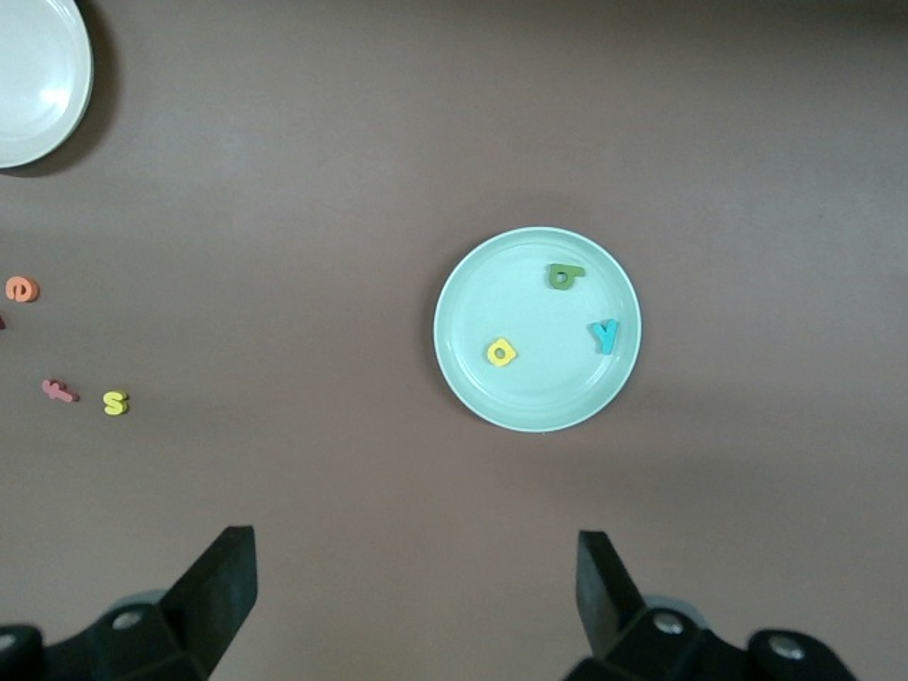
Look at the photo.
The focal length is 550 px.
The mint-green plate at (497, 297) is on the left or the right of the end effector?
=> right
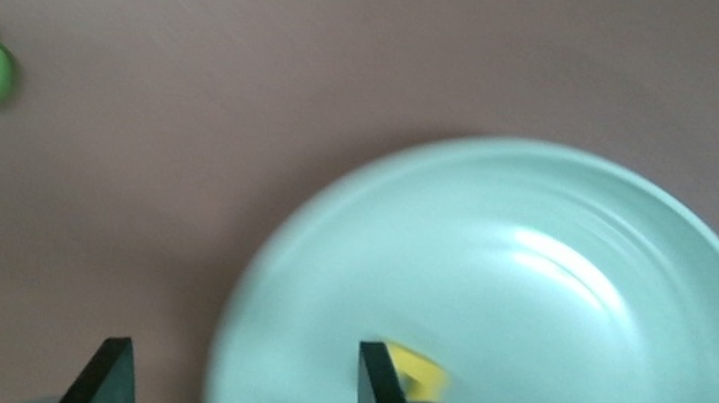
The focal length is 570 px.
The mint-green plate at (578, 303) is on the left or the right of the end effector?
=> right
